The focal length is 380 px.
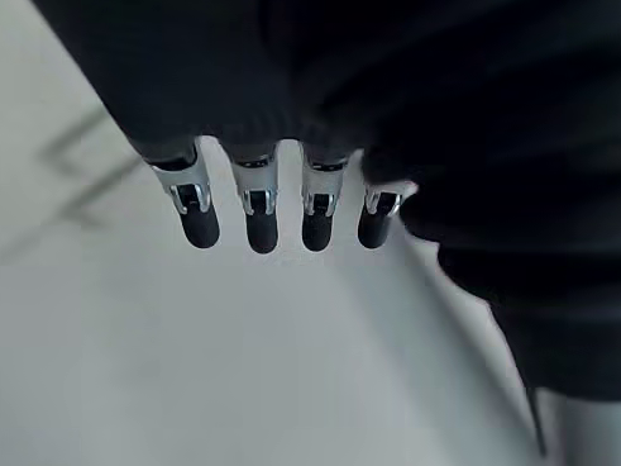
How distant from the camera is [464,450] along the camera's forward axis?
0.194m

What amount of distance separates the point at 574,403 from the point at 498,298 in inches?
1.34

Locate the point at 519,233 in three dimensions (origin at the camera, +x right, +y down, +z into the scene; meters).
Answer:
(0.036, 0.000, 0.064)

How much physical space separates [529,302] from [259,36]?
67 mm

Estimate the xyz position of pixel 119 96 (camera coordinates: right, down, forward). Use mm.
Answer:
(-37, -26, 80)

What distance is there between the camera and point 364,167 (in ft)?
0.288

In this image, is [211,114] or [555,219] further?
[211,114]

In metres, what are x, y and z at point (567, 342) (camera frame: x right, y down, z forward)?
(0.051, 0.022, 0.073)

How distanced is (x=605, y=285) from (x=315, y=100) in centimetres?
5.9

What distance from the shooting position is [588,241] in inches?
2.35

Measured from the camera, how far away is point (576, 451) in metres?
0.087

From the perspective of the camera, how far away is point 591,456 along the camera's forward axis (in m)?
0.084

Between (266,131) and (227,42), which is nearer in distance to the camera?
(227,42)

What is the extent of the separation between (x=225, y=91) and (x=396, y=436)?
0.199 m

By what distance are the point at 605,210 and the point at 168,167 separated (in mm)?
113

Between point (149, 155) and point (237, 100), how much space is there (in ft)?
0.133

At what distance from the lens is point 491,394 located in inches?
7.52

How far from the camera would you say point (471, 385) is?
19.4 cm

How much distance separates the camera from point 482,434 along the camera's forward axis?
0.621 ft

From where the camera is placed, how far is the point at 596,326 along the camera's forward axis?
66 mm
